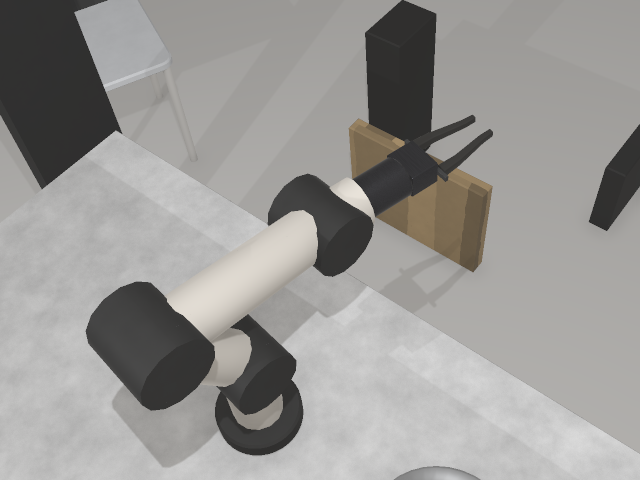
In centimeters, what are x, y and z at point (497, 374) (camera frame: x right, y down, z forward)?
(28.9, 21.9, 128.3)

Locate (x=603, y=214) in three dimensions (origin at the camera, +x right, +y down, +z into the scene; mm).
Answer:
(883, -79, 2452)

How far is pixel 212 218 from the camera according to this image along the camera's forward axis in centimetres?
152.9

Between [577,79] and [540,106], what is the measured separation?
8.03 inches

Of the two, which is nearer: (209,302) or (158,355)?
(158,355)

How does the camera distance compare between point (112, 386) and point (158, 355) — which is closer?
point (158, 355)

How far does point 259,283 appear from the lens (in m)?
1.013

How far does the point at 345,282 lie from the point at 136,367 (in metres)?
0.595

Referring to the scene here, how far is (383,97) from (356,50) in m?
0.741

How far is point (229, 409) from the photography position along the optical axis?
1.246 m

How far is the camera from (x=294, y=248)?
1.060 metres

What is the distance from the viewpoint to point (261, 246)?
1.040 metres

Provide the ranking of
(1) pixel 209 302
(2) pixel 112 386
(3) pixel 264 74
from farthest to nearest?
(3) pixel 264 74, (2) pixel 112 386, (1) pixel 209 302

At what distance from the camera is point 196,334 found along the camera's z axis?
909mm

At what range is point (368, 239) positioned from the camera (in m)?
1.157

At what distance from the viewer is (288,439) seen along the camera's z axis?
1227 millimetres

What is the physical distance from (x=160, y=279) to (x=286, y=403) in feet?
1.209

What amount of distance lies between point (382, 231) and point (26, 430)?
58.63 inches

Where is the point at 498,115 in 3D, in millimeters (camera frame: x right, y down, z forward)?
(644, -449, 2841)

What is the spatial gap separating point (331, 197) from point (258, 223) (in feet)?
1.364

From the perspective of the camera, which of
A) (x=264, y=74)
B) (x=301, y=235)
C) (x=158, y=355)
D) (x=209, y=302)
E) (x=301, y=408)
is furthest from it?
(x=264, y=74)

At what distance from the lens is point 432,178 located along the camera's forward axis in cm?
119.0

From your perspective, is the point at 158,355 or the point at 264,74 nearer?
the point at 158,355
